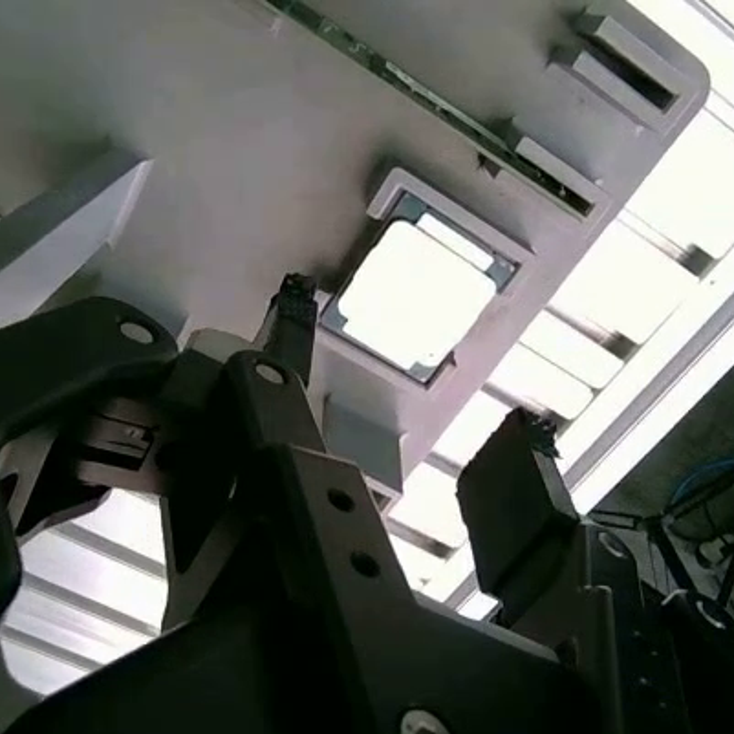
To grasp the cpu, the gripper must open about 1.7 inches.
In camera coordinates, the cpu has a depth of 9.6 inches.
